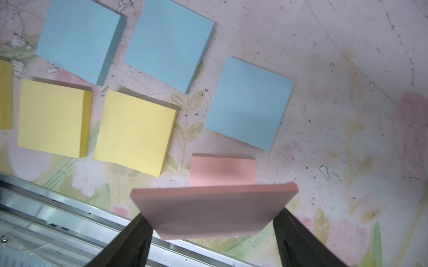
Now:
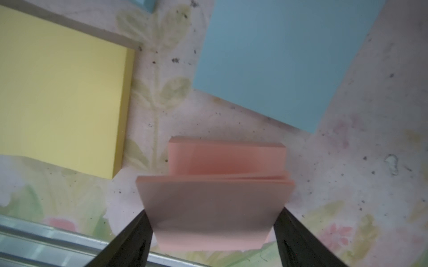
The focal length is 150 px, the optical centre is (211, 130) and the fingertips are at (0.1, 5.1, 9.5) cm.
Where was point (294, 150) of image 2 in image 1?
[262, 162]
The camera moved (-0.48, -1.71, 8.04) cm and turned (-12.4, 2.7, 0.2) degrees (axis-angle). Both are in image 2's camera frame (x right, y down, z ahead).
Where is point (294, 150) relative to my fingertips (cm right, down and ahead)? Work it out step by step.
Same point in image 1: (262, 162)
Lens distortion: small
Without the rotation = (262, 162) rotated by (12.4, -2.7, -0.2) degrees = (253, 129)
Parallax in x = 253 - 294 = -41 px
Pixels from centre = 253 - 211 = 42 px
Depth = (focal length * move right - pixels from centre * move ahead) / parallax = (150 * (-0.48) - 42 * 8.04) / (-41) = (-72 - 337.68) / (-41) = -409.68 / (-41) = 10.0 cm
Right of the camera = (x - centre x) * depth / focal length = (294 - 211) * 10.0 / 150 = 5.5 cm
Down from the camera = (y - centre y) * depth / focal length = (150 - 130) * 10.0 / 150 = 1.3 cm
Offset = (right, down, depth) - fingertips = (5.5, 1.3, 10.0) - (0.1, 5.1, 9.5) = (5.4, -3.8, 0.5) cm
Is that point where the fingertips would close? no
